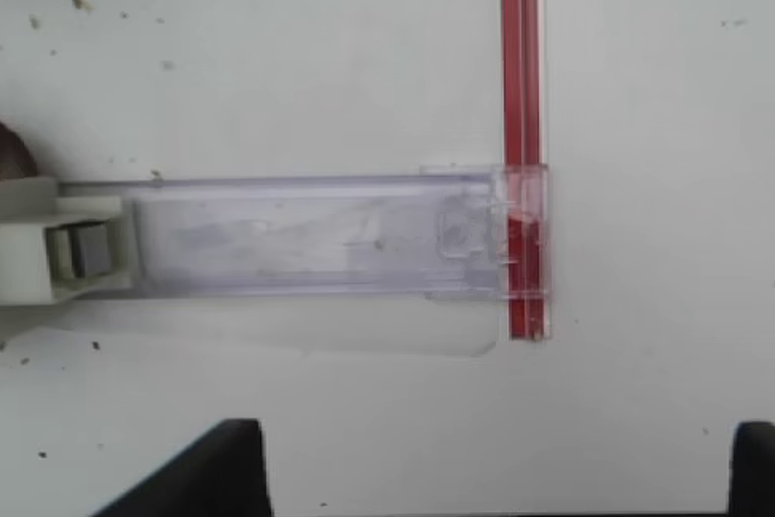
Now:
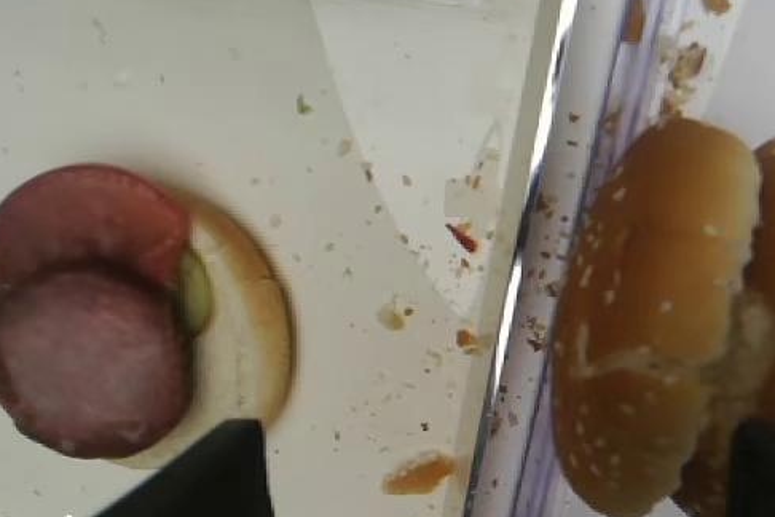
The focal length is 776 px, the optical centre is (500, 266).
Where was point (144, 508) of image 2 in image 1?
on the gripper
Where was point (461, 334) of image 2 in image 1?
out of view
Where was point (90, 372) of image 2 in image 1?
out of view
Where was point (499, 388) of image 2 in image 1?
out of view
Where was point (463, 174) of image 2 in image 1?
out of view
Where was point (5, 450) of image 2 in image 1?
out of view
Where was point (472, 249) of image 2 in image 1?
out of view
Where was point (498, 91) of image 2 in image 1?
out of view
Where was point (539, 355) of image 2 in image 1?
out of view
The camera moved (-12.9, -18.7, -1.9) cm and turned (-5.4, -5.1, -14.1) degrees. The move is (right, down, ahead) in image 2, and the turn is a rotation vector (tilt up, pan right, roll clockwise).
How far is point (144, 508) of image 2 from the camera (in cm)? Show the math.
Match in image 1: it moves with the camera, so can't triangulate
Depth ≈ 9.0 cm
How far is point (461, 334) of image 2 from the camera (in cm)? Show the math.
Match in image 1: out of view, so can't triangulate
Depth ≈ 23.1 cm
